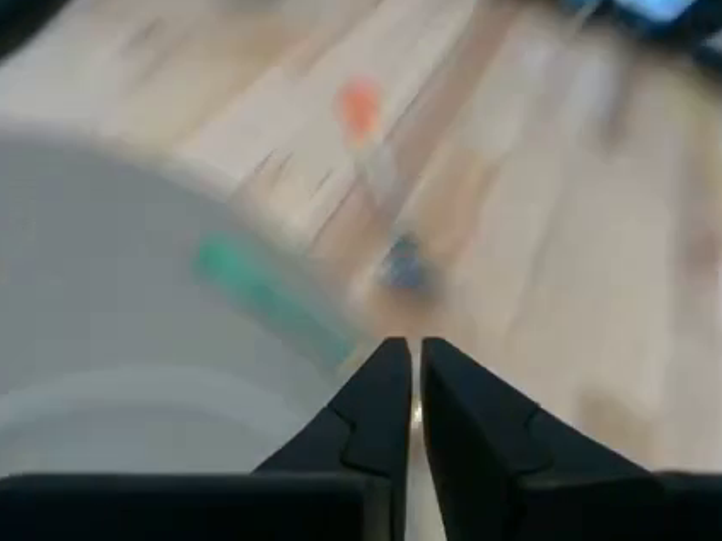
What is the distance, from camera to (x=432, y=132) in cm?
39.8

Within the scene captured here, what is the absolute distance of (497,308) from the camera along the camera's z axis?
0.317 m

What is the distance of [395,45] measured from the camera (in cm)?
45.5

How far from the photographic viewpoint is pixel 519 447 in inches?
2.50

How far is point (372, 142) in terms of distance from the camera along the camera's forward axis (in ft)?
1.228

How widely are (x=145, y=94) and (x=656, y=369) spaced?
0.350 metres

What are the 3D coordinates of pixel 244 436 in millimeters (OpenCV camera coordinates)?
(-50, 71, 237)

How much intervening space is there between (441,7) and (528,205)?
24.6 centimetres

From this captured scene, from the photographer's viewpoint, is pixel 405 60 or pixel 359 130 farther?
pixel 405 60

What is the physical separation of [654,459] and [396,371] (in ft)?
0.847

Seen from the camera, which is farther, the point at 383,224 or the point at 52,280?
the point at 383,224

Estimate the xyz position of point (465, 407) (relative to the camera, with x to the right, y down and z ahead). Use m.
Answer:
(0.014, 0.018, 0.075)

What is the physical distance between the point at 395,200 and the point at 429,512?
0.603 feet

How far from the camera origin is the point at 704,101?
54.6cm

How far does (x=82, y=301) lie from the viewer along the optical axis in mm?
253

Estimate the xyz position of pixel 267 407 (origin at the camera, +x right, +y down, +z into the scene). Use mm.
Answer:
(-42, 61, 247)

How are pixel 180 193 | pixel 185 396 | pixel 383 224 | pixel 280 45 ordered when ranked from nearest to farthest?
1. pixel 185 396
2. pixel 180 193
3. pixel 383 224
4. pixel 280 45

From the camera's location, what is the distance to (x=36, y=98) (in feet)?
1.043

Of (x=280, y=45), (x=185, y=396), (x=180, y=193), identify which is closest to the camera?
(x=185, y=396)

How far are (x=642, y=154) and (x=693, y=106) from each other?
0.448 ft

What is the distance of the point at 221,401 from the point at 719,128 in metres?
0.528

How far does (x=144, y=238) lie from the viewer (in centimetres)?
28.1
